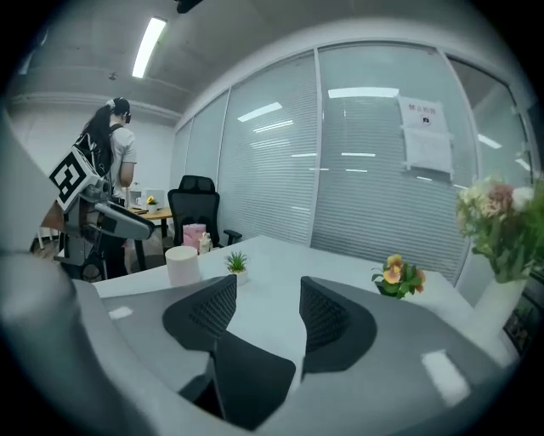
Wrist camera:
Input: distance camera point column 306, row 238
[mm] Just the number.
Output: 832
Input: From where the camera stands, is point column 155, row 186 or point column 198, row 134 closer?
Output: point column 198, row 134
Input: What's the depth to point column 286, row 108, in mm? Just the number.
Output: 830
